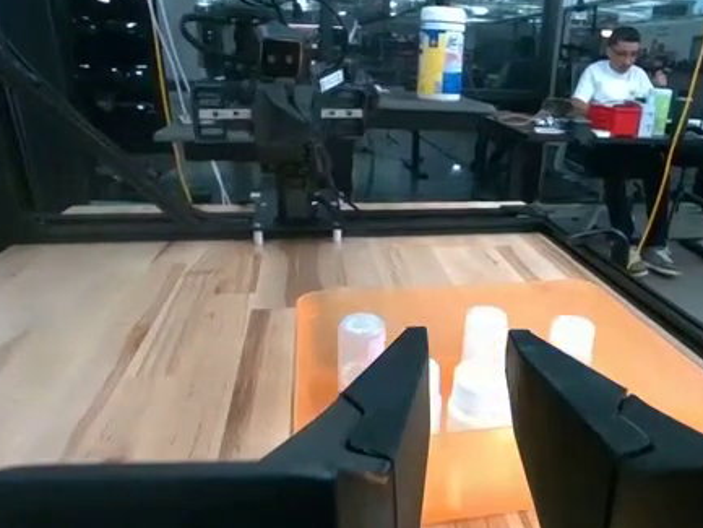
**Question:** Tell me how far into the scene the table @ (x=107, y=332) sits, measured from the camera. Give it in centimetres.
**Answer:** 51.0 cm

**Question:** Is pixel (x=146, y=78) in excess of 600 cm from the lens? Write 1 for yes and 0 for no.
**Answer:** 0

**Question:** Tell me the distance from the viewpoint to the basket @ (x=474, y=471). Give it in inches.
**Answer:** 10.8 in

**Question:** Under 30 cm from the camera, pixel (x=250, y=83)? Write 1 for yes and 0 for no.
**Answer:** 0

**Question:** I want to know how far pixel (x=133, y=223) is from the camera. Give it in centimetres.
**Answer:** 76.3 cm

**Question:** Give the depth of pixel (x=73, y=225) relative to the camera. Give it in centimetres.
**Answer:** 75.3 cm

